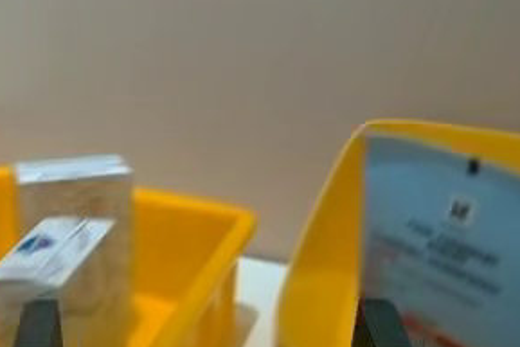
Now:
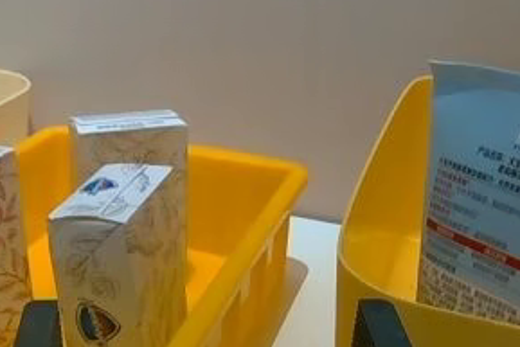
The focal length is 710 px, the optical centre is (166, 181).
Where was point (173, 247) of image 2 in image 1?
[115, 303]
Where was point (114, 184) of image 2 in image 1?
[51, 242]
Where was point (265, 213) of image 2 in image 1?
[208, 265]
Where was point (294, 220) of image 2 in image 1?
[243, 263]
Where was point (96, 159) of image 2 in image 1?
[39, 207]
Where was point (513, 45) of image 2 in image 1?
[456, 93]
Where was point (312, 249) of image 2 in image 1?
[260, 293]
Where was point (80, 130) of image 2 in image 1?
[22, 178]
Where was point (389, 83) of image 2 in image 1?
[336, 128]
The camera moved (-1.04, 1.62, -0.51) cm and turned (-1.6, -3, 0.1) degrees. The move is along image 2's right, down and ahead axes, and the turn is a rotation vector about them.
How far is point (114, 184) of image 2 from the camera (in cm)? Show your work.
In image 1: (51, 242)
Lens distortion: small
Without the rotation = (51, 242) rotated by (1.6, 3, -0.1) degrees = (89, 222)
Shift in y = 222 - 184 = 38 px
Pixels from centre = 222 - 181 = 41 px
Depth = (focal length * move down - pixels from centre * move ahead) / shift = (710 * 1.62 - 41 * (-0.51)) / 38 = (1150.2 - (-20.91)) / 38 = 1171.11 / 38 = 30.8 cm
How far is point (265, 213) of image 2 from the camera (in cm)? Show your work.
In image 1: (208, 265)
Lens distortion: small
Without the rotation = (208, 265) rotated by (1.6, 3, -0.1) degrees = (245, 245)
Shift in y = 245 - 213 = 32 px
Pixels from centre = 245 - 181 = 64 px
Depth = (focal length * move down - pixels from centre * move ahead) / shift = (710 * 1.62 - 64 * (-0.51)) / 32 = (1150.2 - (-32.64)) / 32 = 1182.84 / 32 = 37.0 cm
